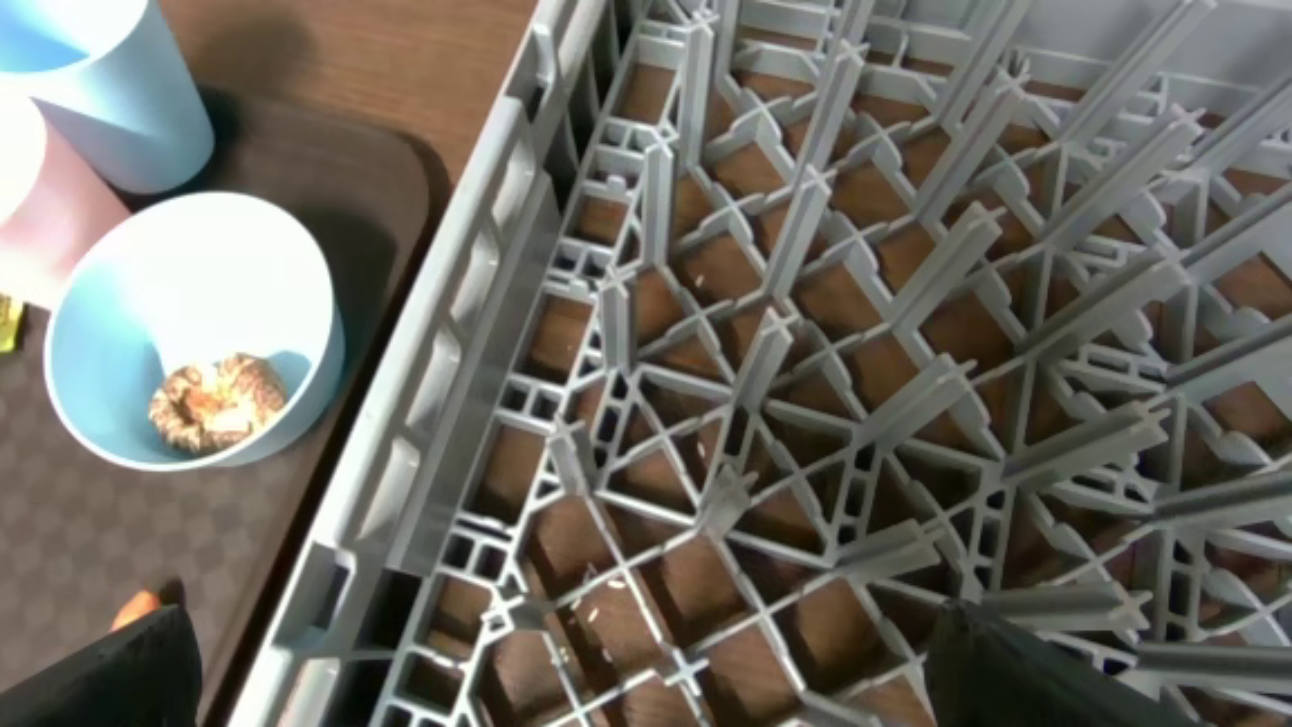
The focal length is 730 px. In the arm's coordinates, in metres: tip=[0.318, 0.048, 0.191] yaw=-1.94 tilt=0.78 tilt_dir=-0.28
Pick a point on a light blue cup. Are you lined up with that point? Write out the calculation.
Light blue cup: at (198, 288)
Spot straight below the gripper: (614, 664)
Offset right in the image: about -0.184 m
Offset up in the image: about 0.158 m
Image right, in the arm's axes = (cos(yaw), sin(yaw)) = (cos(-1.94), sin(-1.94)) = (-0.361, -0.933)
Image up, in the arm's axes = (-sin(yaw), cos(yaw)) = (0.933, -0.361)
Move = offset right * image right + offset up * image up = -0.184 * (-0.361, -0.933) + 0.158 * (0.933, -0.361) = (0.214, 0.115) m
New position = tip + move = (0.318, 0.048) + (0.214, 0.115) = (0.532, 0.163) m
Length of the move = sqrt(0.214^2 + 0.115^2) = 0.243 m
Lined up (within 0.02 m)? 0.243 >= 0.02, so no
